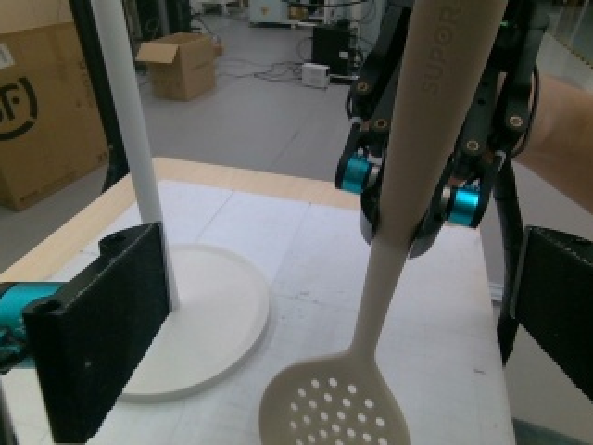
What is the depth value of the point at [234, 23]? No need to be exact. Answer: 193 inches.
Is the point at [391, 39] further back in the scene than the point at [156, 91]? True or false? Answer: False.
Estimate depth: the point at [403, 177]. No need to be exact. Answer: 5 inches.
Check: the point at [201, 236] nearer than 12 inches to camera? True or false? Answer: False.
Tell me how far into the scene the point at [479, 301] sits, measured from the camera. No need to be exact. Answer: 18 inches.
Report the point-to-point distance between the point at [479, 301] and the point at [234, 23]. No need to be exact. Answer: 205 inches.
